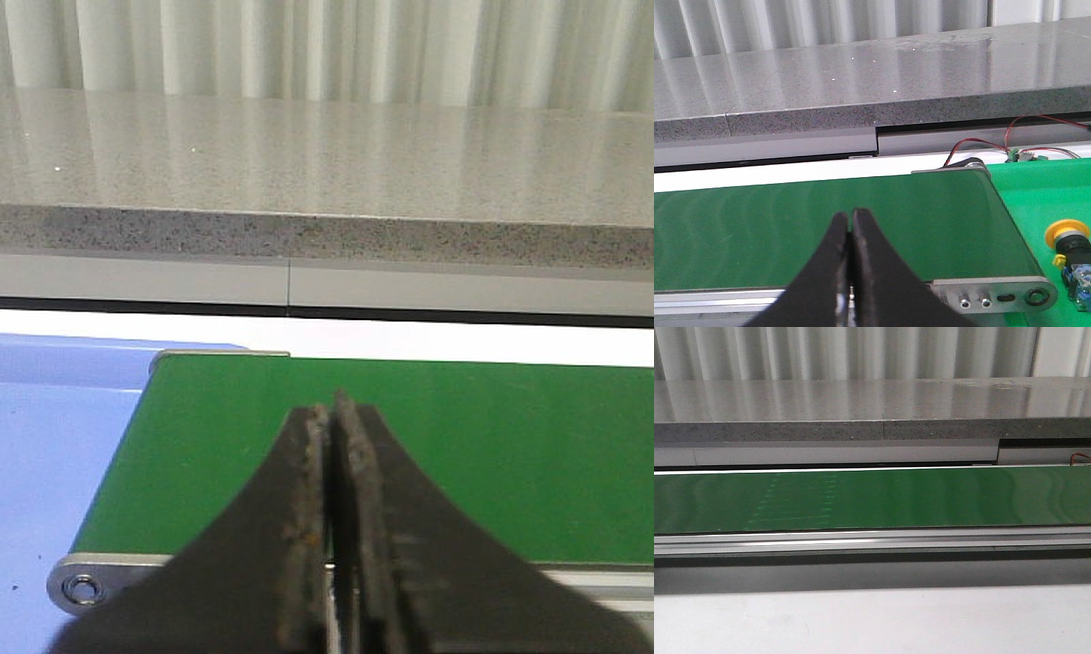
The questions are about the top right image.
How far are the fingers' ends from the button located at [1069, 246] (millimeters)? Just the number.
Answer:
303
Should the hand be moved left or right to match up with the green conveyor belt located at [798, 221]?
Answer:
left
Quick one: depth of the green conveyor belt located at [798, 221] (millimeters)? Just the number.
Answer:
340
